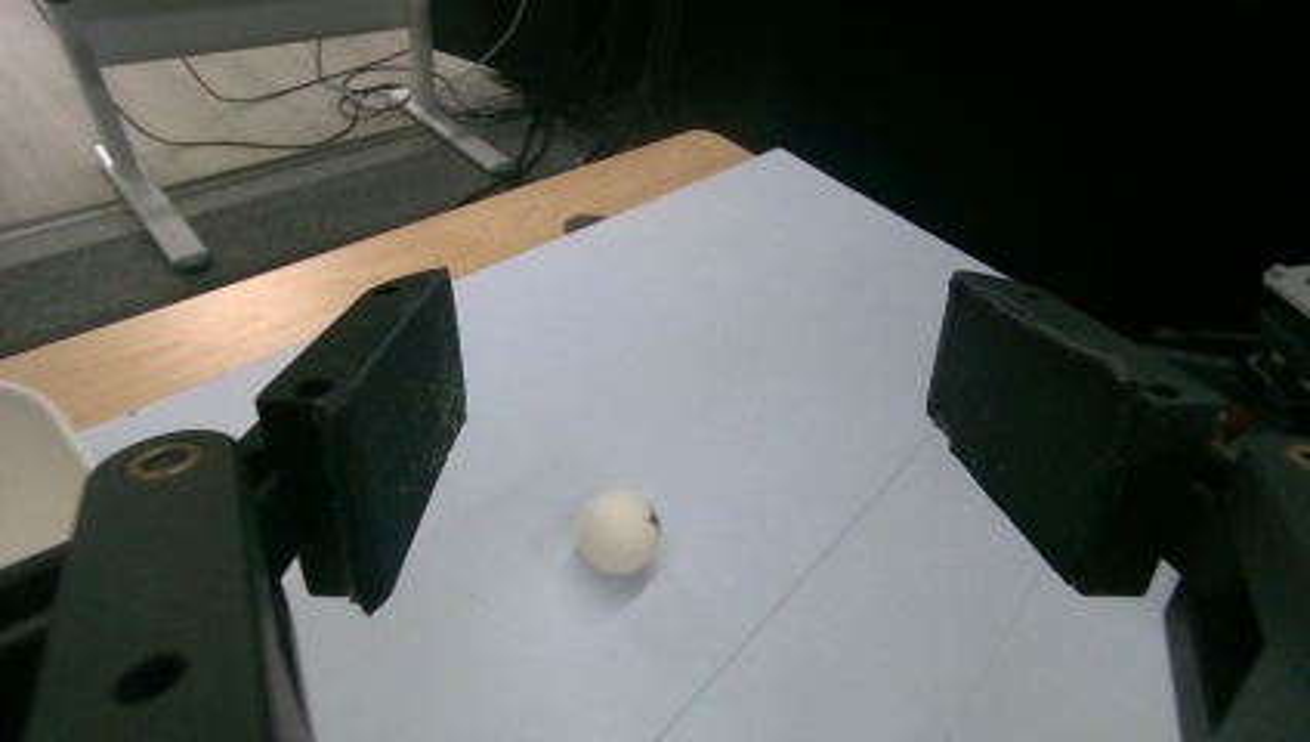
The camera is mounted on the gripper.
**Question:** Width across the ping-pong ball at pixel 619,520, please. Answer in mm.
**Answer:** Close to 37 mm.

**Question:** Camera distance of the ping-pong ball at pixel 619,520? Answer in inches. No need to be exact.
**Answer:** Roughly 12 in from the viewpoint.

